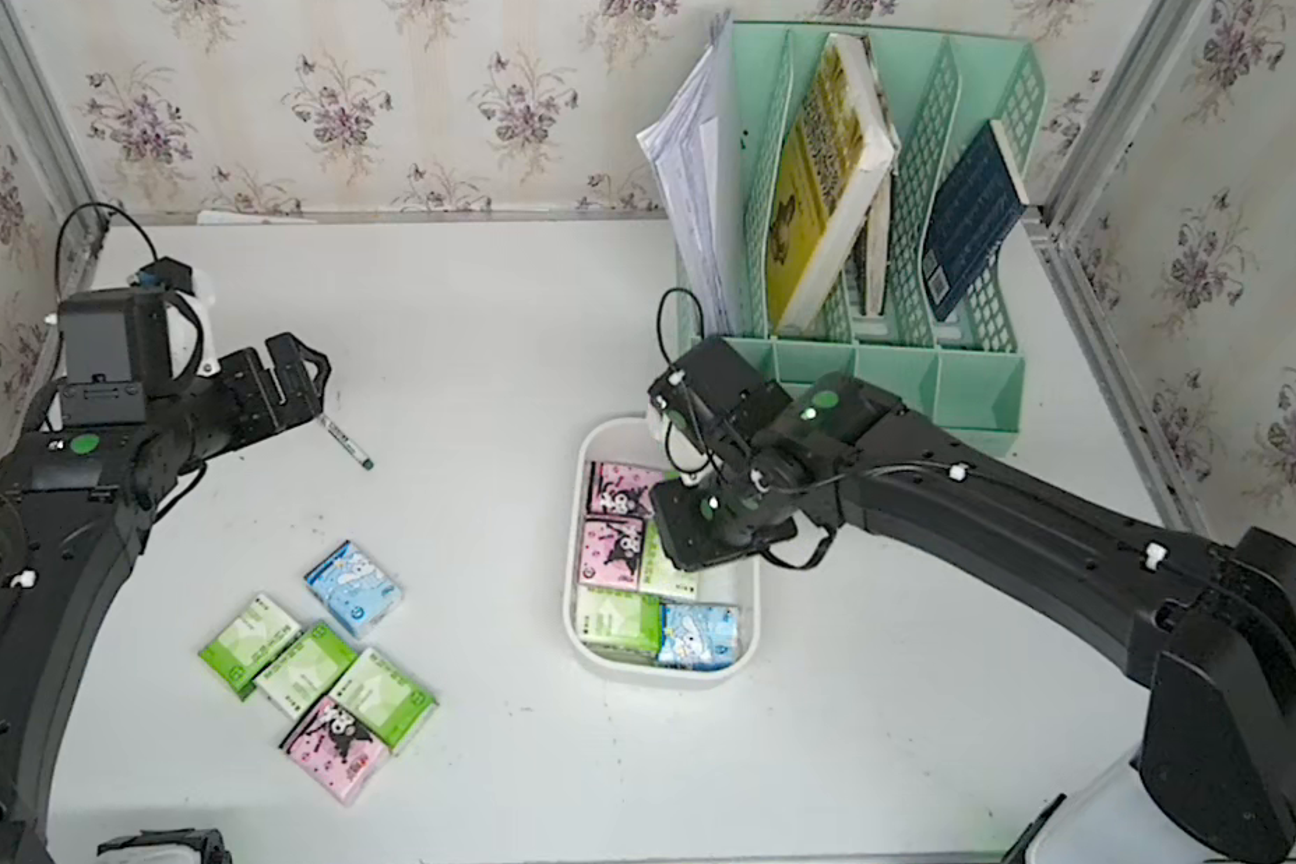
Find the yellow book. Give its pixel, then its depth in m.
(809, 247), 1.010 m
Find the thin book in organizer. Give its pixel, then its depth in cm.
(877, 249), 105.5 cm
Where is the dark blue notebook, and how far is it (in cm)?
(962, 235), 108.7 cm
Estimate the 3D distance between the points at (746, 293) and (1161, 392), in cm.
45.7
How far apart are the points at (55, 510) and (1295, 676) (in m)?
0.61
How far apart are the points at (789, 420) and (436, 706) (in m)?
0.44
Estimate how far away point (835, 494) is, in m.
0.59
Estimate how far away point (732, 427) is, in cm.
65.3
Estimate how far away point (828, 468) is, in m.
0.57
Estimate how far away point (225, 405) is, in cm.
71.4
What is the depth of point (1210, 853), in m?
0.48
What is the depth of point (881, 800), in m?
0.84
